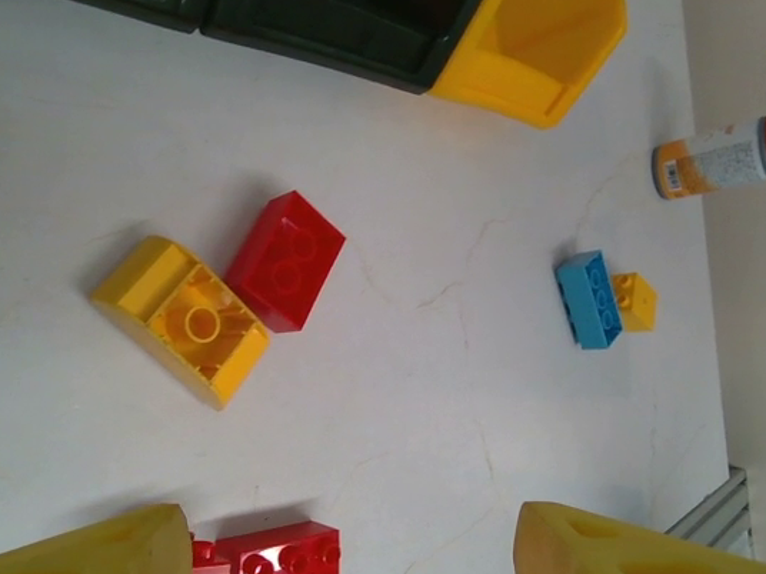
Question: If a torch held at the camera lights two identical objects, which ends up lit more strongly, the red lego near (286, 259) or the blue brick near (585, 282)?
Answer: The red lego

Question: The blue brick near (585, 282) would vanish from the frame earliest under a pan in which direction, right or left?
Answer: Left

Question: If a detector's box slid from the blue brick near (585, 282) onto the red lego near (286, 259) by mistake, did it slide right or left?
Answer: Left

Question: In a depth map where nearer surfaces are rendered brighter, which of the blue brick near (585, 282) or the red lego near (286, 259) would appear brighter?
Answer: The red lego

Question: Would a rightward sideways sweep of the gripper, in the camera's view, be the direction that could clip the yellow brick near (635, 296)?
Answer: Yes

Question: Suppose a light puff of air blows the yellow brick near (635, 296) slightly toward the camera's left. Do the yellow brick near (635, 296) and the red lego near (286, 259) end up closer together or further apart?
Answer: Closer together

